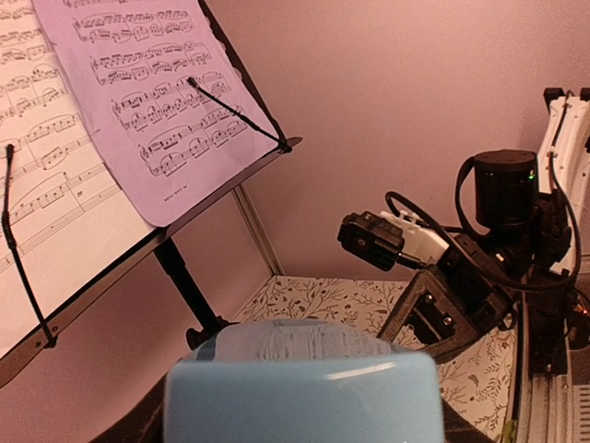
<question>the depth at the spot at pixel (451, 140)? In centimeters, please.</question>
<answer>56.5 cm, roughly.</answer>
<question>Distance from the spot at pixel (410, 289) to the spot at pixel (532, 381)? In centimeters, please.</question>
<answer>About 40.2 cm apart.</answer>
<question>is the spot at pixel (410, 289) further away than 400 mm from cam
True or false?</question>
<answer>false</answer>
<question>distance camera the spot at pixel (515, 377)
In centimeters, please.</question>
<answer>Around 38.1 cm.</answer>
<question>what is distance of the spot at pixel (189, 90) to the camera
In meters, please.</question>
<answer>Estimated at 0.287 m.</answer>
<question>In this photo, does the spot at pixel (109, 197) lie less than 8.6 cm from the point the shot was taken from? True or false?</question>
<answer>false</answer>
